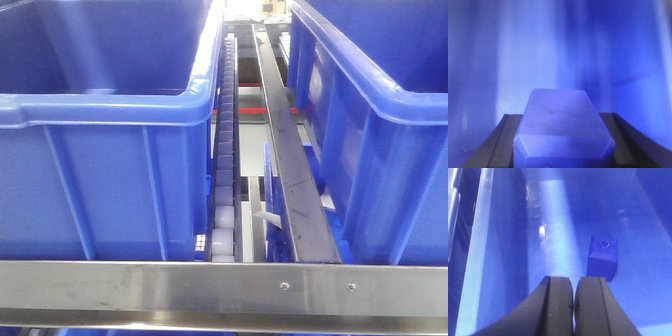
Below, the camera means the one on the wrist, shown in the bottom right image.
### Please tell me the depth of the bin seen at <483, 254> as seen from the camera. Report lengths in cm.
Approximately 25.7 centimetres.

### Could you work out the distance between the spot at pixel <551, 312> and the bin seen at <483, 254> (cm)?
Around 18.2 centimetres, point to point.

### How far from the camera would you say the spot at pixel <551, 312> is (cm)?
It's about 9.5 centimetres away.

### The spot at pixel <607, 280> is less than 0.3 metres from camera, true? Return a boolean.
False

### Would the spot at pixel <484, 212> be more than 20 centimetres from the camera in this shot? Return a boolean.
True

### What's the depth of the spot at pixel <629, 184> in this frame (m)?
It's 0.566 metres away.

